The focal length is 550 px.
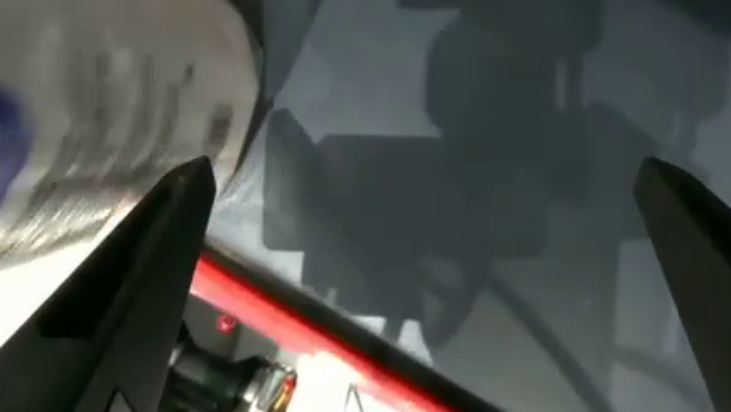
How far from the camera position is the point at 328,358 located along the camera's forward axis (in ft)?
0.603

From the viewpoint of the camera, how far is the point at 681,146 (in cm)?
17.0

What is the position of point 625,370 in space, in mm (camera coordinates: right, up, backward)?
(84, -53, -176)

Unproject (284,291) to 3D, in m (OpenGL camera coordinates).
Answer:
(-0.026, -0.028, -0.185)

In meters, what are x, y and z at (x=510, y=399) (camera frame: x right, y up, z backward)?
(0.048, -0.063, -0.180)

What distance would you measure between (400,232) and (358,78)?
5.1 centimetres

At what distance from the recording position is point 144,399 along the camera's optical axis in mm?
92

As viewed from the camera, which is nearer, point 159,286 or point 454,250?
point 159,286

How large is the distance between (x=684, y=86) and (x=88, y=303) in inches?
6.83

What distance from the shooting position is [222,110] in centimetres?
15.5

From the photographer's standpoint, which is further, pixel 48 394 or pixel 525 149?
pixel 525 149

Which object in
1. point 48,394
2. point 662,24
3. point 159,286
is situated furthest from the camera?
point 662,24

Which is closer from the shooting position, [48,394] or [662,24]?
[48,394]

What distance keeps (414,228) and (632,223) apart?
69 millimetres

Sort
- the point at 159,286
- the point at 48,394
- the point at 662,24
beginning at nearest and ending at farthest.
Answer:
1. the point at 48,394
2. the point at 159,286
3. the point at 662,24

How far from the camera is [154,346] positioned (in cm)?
9.7

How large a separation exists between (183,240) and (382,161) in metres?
0.082

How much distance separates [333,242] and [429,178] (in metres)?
0.038

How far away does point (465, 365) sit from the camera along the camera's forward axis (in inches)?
7.11

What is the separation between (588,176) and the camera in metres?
0.173

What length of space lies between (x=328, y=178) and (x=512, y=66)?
69 mm

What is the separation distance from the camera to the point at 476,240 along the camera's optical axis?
177mm

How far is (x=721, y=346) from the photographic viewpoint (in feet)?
0.303
